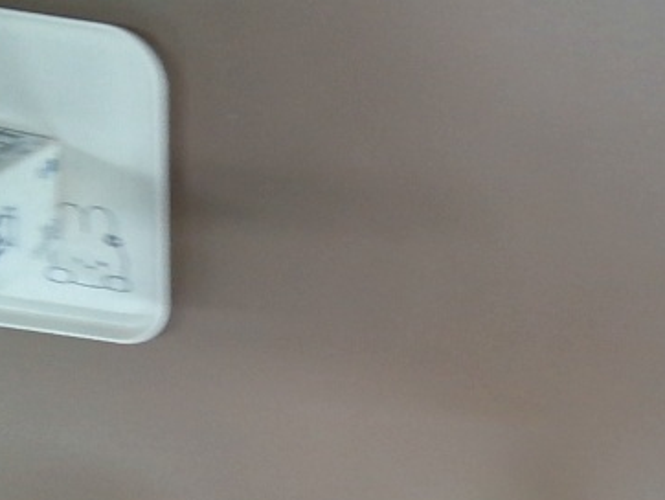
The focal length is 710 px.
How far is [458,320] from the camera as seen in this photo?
493 millimetres

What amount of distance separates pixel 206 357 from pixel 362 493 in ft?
0.56

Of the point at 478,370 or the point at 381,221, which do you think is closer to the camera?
the point at 381,221

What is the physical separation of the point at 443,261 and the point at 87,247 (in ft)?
0.80

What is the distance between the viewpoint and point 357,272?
490 millimetres

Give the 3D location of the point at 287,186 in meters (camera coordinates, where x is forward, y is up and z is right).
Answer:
(0.473, 0.040, -0.028)

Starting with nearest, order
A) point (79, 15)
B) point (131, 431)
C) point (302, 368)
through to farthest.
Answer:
1. point (79, 15)
2. point (302, 368)
3. point (131, 431)

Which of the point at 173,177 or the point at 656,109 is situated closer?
the point at 656,109

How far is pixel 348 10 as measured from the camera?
42.0cm

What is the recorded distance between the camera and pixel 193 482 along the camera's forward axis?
1.962 feet

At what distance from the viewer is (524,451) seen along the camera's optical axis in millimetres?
532

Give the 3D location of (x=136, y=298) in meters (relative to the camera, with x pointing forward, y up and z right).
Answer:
(0.521, -0.035, -0.136)

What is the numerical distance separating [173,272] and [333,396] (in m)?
0.15

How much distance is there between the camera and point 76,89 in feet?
1.52

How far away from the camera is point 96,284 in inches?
20.56

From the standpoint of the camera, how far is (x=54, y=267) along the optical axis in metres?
0.52

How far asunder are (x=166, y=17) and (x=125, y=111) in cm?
6.3

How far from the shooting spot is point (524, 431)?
0.52 metres

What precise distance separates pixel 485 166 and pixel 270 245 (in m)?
0.15

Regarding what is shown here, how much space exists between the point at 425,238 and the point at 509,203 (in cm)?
6.0

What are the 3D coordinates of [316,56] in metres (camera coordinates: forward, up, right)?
(0.434, 0.114, -0.008)

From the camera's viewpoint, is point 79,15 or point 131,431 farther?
point 131,431

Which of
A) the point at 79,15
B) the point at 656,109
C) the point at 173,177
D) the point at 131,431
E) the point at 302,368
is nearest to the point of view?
the point at 656,109
